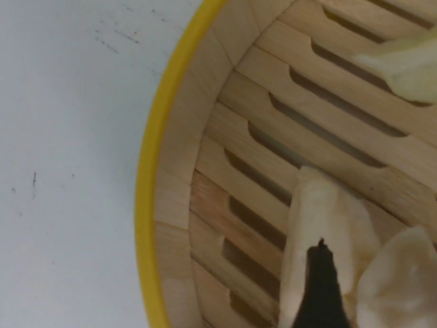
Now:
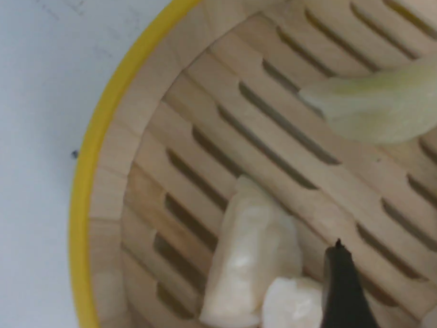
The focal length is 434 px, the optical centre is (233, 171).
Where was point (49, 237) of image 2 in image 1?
[122, 256]
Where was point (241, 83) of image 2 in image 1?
[292, 69]
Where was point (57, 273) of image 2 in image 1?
[133, 293]
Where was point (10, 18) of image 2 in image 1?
[70, 57]
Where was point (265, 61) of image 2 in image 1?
[314, 42]
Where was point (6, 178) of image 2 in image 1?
[78, 205]
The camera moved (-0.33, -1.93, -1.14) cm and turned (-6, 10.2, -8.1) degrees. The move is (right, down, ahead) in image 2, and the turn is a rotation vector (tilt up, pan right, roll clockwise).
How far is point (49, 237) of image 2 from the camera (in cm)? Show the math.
Same point in image 1: (122, 256)
Lens distortion: small
Corrected for the turn = (122, 256) rotated by (6, -10.2, 8.1) degrees = (29, 191)
Parallax in y = 191 - 237 = -46 px
Pixels from centre = 191 - 171 = 20 px
Depth = (focal length × move down - pixels from centre × move ahead) / parallax = (434 × (-1.93) - 20 × (-1.14)) / (-46) = (-837.62 - (-22.8)) / (-46) = -814.82 / (-46) = 17.7 cm
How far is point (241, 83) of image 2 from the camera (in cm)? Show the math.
Same point in image 1: (292, 69)
Lens distortion: small
Corrected for the turn = (292, 69) rotated by (6, -10.2, 8.1) degrees = (232, 25)
Parallax in y = 25 - 83 = -58 px
Pixels from centre = 25 - 171 = -146 px
Depth = (focal length × move down - pixels from centre × move ahead) / parallax = (434 × (-1.93) - (-146) × (-1.14)) / (-58) = (-837.62 - 166.44) / (-58) = -1004.06 / (-58) = 17.3 cm
